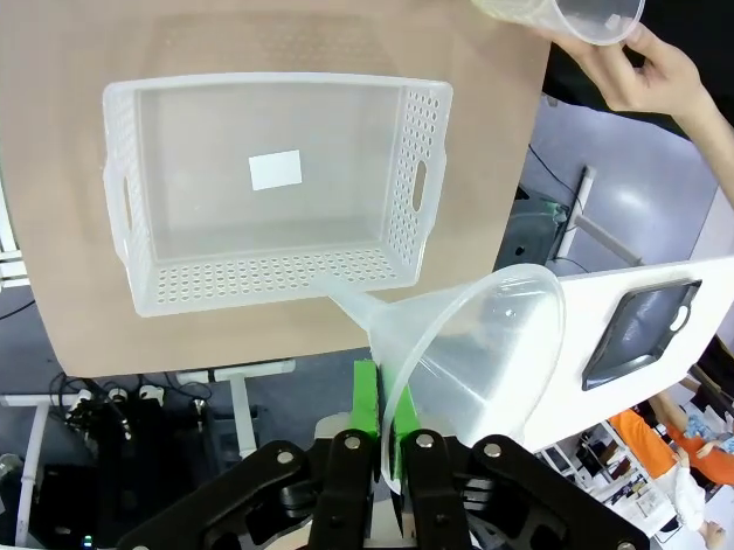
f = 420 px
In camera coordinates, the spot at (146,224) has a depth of 38.7 centimetres.
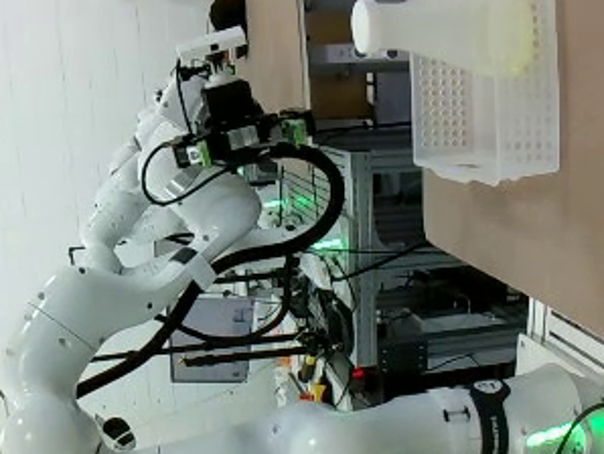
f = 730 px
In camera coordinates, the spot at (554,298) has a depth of 70.9 centimetres.
